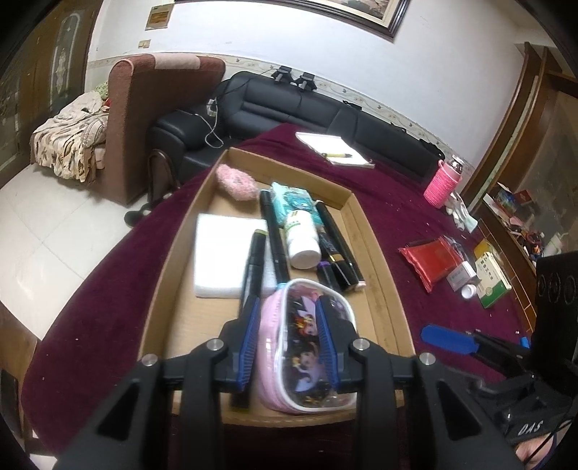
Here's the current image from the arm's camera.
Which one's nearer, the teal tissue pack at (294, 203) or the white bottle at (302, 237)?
The white bottle.
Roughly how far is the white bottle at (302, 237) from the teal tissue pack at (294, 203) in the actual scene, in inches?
2.9 in.
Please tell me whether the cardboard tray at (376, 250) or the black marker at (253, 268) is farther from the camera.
The cardboard tray.
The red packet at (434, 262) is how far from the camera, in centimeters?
30.8 cm.
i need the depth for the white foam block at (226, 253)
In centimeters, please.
18.6 cm.
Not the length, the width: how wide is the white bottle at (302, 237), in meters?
0.033 m.
